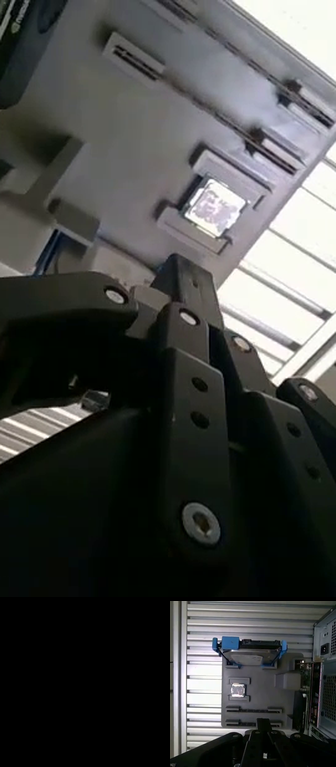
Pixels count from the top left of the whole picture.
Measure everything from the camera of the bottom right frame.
| the square silver processor chip near (238, 690) camera depth | 14 inches |
| more distant of the hard drive near (249, 656) / the surface at (250, 668) | the surface at (250, 668) |
| the surface at (234, 630) depth (from camera) | 14 inches |
